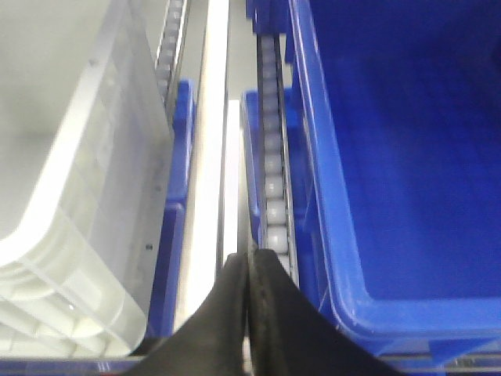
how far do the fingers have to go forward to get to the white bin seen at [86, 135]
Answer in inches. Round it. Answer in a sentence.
The approach-axis offset between the TCP and the white bin seen at [86, 135] is 5 in.
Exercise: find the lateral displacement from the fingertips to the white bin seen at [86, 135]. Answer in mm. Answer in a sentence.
In the left-right direction, the white bin seen at [86, 135] is displaced from the claw by 97 mm to the left.
